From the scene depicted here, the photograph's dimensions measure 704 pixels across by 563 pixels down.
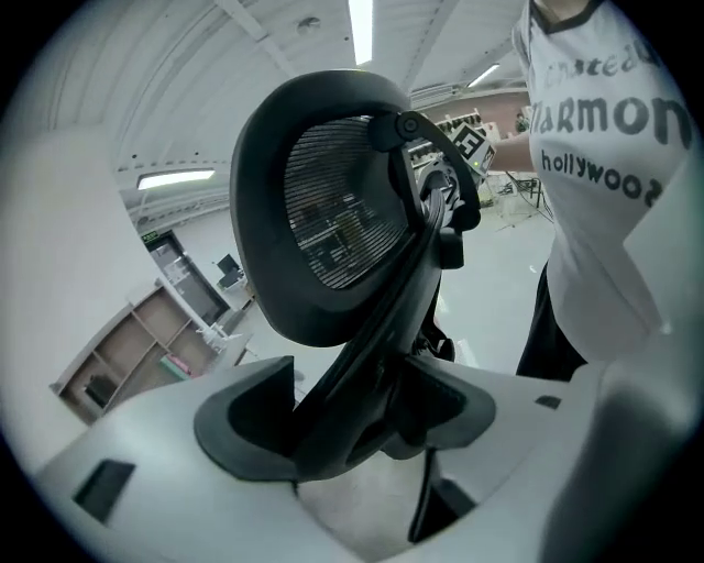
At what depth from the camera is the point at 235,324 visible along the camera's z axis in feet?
10.593

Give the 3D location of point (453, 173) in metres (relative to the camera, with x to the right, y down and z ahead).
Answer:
(0.214, -0.217, 0.279)

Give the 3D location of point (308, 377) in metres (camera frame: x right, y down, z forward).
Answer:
(-0.372, 0.892, 1.320)

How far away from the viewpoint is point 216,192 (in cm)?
283.4

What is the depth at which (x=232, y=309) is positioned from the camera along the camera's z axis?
3.550m

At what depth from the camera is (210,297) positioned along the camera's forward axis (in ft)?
10.410

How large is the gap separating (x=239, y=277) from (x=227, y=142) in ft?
8.476

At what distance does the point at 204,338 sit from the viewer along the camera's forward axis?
2.557 feet

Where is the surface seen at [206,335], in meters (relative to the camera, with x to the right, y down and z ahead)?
(-0.865, 0.352, 0.780)

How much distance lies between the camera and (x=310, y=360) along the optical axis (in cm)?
150.0

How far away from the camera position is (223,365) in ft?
2.313

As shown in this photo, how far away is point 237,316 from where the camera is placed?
346.7 cm

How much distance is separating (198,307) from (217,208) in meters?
2.516

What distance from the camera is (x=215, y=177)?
249.9 centimetres
